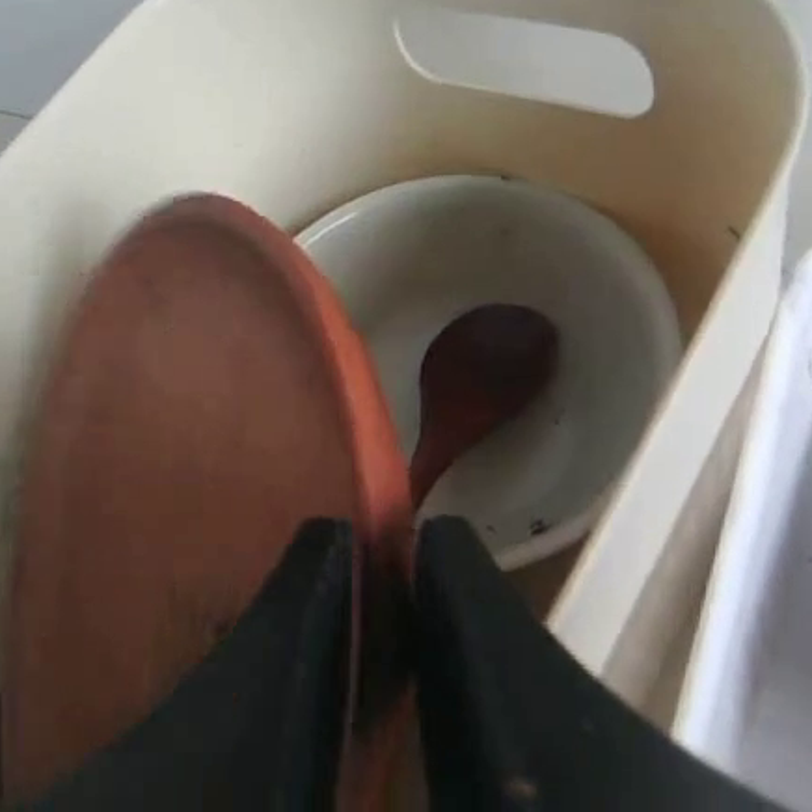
For the tool to point directly at the bin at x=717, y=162, does it move up or down in the camera picture? Tell me briefly.
Up, toward the bin.
What's the horizontal offset of the bin from the tool tip in this view in centimetres? Tell me briefly.
Looks like 8.0 centimeters to the right.
What depth does the camera see the dark wooden spoon at in centimetres? Answer in a sentence.
I'd say 27.7 centimeters.
For alignment with the white bowl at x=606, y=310, is a rightward move of the end effector required?
yep
